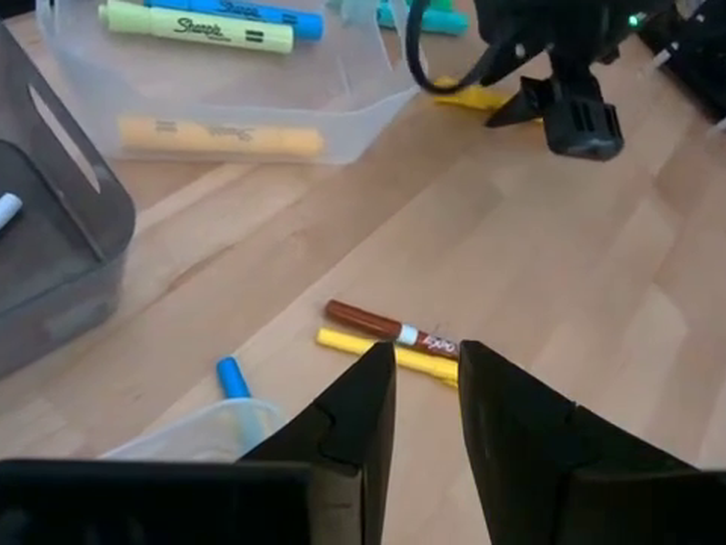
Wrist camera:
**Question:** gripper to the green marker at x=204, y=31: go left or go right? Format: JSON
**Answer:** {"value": "left"}

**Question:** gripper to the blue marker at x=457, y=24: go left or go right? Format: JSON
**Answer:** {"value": "right"}

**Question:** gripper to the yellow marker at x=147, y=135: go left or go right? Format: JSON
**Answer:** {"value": "left"}

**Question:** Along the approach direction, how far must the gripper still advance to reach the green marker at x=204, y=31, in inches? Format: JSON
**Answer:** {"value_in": 10.2}

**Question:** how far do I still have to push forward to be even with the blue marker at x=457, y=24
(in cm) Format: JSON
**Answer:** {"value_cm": 38.8}

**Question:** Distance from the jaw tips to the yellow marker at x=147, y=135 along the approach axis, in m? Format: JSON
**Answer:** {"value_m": 0.190}

